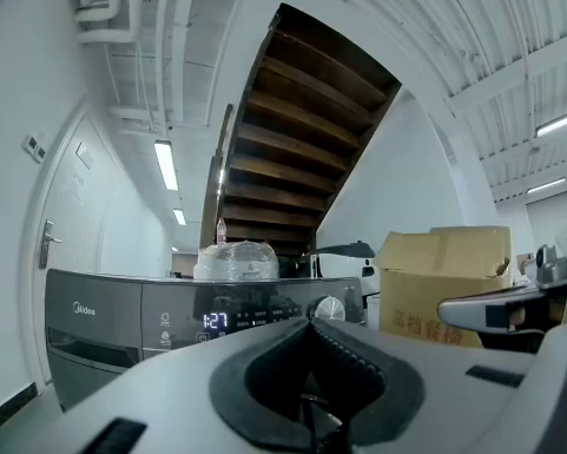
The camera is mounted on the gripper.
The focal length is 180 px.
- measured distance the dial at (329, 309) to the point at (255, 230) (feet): 6.4
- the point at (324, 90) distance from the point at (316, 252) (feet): 4.5
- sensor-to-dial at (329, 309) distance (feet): 0.9
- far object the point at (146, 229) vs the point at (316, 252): point at (146, 229)
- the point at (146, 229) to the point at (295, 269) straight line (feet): 9.6
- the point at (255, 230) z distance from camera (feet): 7.1
